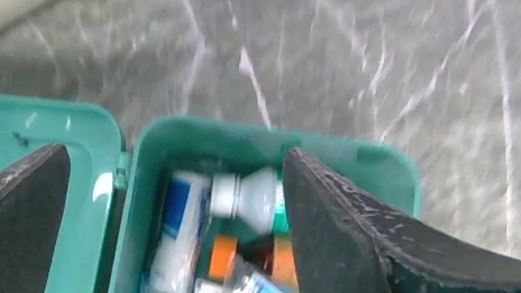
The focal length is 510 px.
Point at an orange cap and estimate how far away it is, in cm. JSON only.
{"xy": [223, 251], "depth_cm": 34.8}
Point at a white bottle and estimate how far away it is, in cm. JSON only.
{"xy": [188, 189], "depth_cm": 35.8}
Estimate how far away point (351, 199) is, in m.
0.100
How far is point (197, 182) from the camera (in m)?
0.361
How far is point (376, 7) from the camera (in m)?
0.435
